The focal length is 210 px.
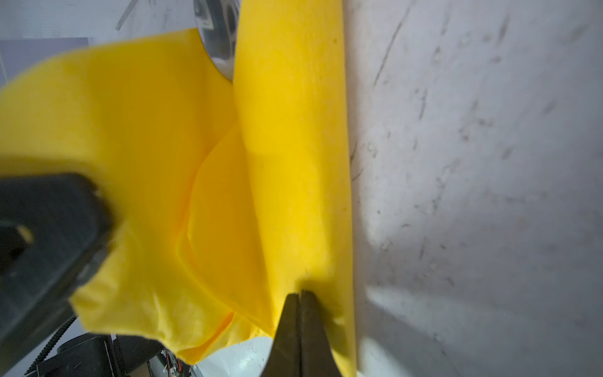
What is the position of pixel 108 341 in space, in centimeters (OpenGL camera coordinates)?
(-27.8, -21.8, -31.0)

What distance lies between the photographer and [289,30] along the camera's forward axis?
66 millimetres

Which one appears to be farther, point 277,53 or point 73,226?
point 277,53

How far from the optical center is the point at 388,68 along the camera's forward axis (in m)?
0.064

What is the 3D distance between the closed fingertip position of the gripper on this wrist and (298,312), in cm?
1.6

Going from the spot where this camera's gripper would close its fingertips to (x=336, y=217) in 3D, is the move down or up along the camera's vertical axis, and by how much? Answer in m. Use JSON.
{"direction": "up", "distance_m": 0.038}

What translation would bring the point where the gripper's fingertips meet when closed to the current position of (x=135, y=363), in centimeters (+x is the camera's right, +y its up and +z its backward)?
(-24.9, -21.0, -23.1)

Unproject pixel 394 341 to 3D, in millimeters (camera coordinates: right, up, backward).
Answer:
(37, -57, -81)

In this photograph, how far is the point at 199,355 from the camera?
0.095 metres

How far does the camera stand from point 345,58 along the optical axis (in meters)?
0.073

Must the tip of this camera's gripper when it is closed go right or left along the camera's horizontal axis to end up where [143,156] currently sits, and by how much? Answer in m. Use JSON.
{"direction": "left", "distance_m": 0.046}

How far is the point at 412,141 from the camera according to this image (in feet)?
0.210

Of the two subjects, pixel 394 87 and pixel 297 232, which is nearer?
pixel 394 87

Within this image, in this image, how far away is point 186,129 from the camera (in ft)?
0.255

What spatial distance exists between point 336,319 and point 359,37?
0.098 metres

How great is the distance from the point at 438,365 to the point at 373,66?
95mm

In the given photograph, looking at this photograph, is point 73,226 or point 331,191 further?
point 331,191

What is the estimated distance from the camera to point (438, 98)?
5.8 centimetres

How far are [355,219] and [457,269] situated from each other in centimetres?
3.4

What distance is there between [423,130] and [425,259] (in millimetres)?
38

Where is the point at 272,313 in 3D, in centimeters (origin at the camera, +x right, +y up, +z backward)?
(-1.3, -6.4, -11.0)

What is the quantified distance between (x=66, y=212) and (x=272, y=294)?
0.283 feet

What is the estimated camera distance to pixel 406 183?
0.222 feet

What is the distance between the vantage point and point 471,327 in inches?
2.48
